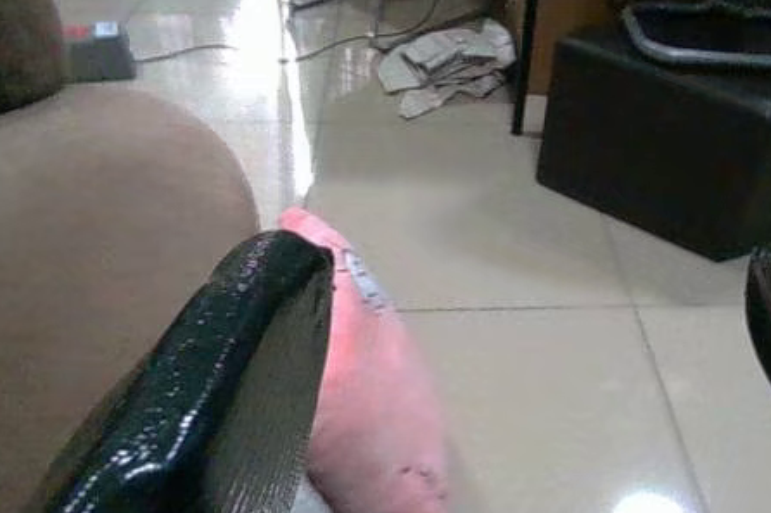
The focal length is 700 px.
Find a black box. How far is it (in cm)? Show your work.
Location: (725, 163)
Endpoints: (723, 258), (742, 73)
Apparent size = √((742 − 723)² + (258 − 73)²) = 186 px
Actual size ≈ 30.2 cm
Distance from the camera = focal length × actual size / apparent size = 700 × 30.2 / 186 = 113.7 cm
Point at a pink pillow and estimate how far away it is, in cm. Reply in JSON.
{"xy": [375, 448], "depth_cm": 62.0}
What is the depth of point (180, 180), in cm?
66.7
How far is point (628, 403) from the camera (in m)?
0.936
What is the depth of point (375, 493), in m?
0.638
